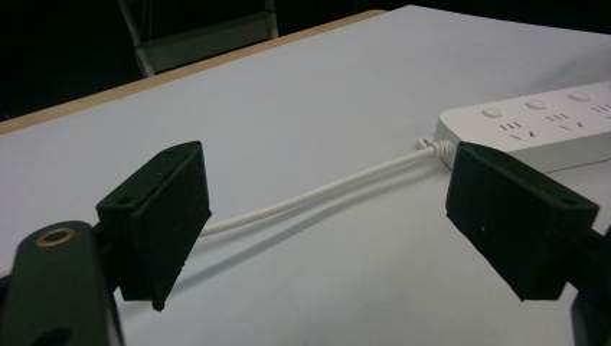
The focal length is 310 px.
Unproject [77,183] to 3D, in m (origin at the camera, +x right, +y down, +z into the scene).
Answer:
(-0.214, 0.010, 0.291)

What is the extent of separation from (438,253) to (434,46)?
395 millimetres

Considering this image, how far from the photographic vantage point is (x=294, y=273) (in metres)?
0.198

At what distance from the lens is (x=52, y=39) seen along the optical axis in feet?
5.593

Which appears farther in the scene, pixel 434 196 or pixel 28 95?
pixel 28 95

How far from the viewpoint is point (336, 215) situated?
0.233 metres

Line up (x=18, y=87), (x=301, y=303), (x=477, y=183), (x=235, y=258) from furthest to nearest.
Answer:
1. (x=18, y=87)
2. (x=235, y=258)
3. (x=301, y=303)
4. (x=477, y=183)

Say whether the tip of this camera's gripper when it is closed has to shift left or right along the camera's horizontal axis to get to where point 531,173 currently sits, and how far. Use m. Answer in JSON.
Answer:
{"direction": "right", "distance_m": 0.048}

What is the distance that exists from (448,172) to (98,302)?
26.0 cm

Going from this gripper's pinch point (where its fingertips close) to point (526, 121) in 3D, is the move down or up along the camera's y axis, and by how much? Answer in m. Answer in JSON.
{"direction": "up", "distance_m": 0.044}

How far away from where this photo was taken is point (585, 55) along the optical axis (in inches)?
16.39

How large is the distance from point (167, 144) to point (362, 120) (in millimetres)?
208

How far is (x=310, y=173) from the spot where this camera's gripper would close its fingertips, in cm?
16.2

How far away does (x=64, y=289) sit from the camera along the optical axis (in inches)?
2.06

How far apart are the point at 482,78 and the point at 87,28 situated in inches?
82.66

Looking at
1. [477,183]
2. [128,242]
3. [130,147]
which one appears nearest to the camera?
[128,242]

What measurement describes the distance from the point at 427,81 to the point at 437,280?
287 mm

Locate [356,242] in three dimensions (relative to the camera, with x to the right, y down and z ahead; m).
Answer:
(0.035, 0.047, 0.212)

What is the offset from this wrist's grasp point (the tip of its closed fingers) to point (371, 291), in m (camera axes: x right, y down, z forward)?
(0.029, 0.068, 0.073)

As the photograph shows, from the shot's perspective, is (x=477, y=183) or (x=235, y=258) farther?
(x=235, y=258)

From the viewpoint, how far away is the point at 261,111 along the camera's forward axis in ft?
1.213

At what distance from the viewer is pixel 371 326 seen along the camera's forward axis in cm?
16.9

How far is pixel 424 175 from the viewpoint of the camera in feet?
0.852

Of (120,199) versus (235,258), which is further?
(235,258)

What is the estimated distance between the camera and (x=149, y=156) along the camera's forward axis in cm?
31.6

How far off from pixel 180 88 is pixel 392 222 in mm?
360

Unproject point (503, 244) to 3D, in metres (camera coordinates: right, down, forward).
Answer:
(0.053, 0.019, 0.083)
